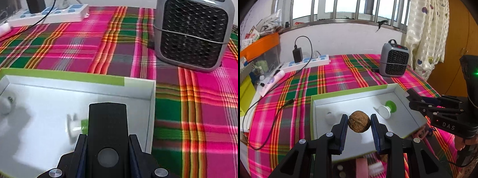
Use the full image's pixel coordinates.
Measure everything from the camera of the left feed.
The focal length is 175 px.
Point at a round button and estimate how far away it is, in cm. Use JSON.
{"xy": [108, 158], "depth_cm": 10.1}
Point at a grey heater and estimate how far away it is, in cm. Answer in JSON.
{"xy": [193, 25], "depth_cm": 20.5}
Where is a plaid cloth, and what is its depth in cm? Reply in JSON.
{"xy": [220, 118], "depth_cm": 19.7}
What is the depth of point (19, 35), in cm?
41.1
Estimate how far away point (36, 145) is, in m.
0.191
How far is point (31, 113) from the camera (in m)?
0.224
